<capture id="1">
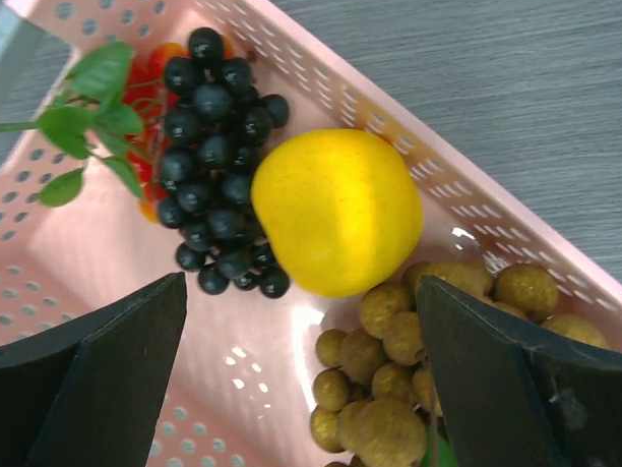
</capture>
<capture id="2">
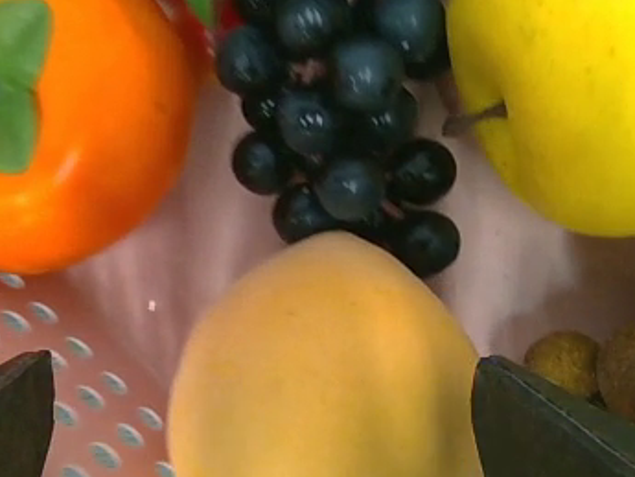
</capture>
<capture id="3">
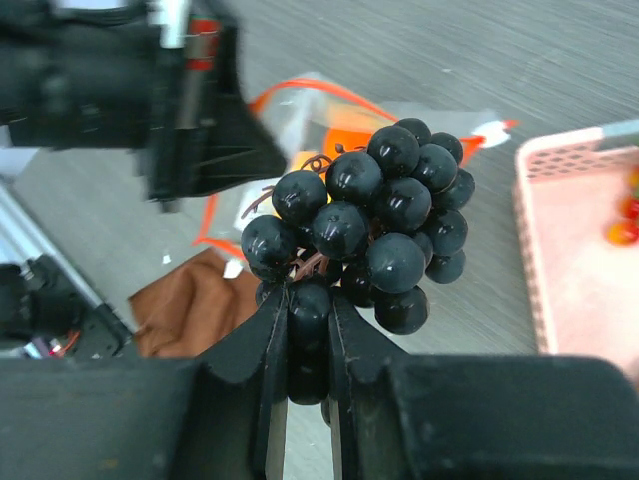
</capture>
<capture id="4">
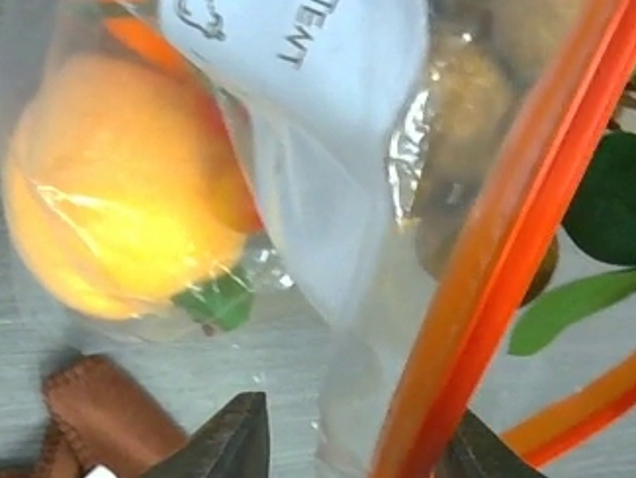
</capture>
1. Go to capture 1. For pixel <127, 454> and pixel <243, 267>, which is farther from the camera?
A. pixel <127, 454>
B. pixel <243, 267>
B.
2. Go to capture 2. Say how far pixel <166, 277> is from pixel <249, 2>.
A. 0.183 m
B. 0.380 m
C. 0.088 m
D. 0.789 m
C.
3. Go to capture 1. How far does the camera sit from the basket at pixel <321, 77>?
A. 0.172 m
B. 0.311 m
A.
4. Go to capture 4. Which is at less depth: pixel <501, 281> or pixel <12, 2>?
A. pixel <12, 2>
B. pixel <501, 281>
B.
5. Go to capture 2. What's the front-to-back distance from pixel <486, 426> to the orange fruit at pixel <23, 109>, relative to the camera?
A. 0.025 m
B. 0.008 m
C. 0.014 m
A.
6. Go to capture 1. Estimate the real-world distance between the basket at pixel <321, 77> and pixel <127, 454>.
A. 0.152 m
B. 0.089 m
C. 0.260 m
A.
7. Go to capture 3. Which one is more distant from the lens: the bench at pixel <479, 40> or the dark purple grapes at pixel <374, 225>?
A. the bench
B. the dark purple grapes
A.
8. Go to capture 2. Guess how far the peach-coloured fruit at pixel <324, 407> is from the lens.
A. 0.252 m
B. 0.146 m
B.
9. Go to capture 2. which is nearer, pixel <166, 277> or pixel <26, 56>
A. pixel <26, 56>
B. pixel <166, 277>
A.
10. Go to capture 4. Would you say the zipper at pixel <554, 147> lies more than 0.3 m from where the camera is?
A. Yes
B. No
B.
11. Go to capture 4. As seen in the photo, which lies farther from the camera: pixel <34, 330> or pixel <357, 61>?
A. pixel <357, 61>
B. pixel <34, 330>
B.
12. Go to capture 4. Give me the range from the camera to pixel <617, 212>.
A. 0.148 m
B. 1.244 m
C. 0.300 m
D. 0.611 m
A.
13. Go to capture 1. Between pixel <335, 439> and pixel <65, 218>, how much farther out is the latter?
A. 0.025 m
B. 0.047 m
B.
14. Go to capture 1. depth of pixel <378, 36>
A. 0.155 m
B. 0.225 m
B.
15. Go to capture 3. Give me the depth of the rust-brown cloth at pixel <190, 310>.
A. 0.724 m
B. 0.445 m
B.
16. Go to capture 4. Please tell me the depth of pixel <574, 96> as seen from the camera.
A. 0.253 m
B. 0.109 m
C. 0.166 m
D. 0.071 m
B.
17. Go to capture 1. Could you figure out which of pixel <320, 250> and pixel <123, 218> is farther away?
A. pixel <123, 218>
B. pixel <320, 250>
A.
